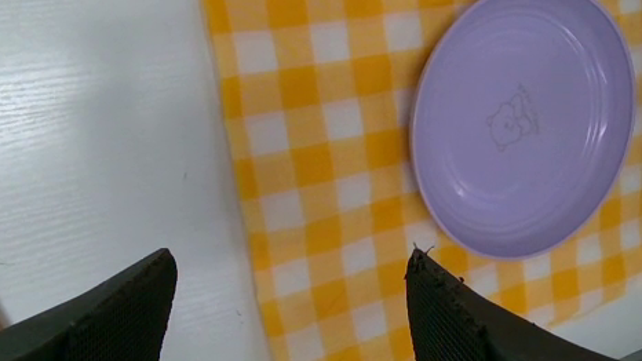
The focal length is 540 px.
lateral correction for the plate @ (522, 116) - right
